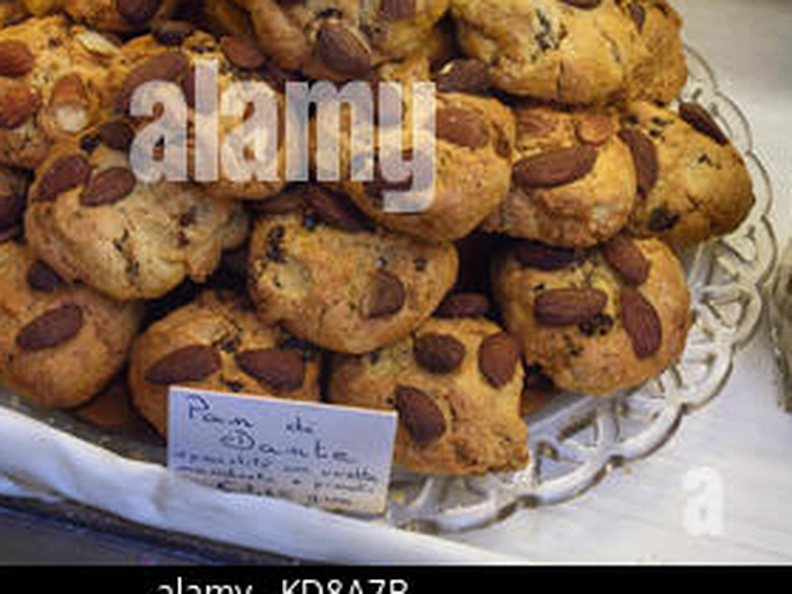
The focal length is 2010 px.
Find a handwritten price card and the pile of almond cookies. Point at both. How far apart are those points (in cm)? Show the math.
Handwritten price card: pixel (281, 448), depth ~ 72.8 cm
Pile of almond cookies: pixel (275, 244), depth ~ 74.0 cm
Offset across the image ~ 7.3 cm
Depth offset = 74.0 - 72.8 = 1.2 cm
Distance = sqrt(offset across the image**2 + depth offset**2) = sqrt(7.3**2 + 1.2**2) = 7.4 cm
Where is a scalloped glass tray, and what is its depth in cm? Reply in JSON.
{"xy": [414, 499], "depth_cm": 74.9}
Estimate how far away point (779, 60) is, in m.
0.958
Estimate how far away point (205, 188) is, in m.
0.740
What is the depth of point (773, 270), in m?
0.834
